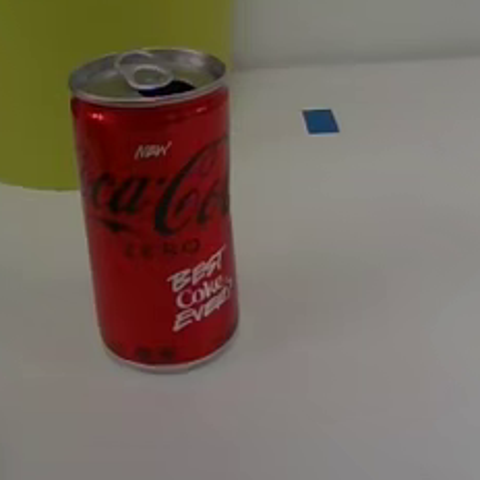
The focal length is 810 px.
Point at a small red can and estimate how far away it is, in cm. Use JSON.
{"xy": [152, 154], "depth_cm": 24.9}
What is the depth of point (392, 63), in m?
0.591
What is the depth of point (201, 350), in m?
0.286
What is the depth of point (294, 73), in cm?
57.9
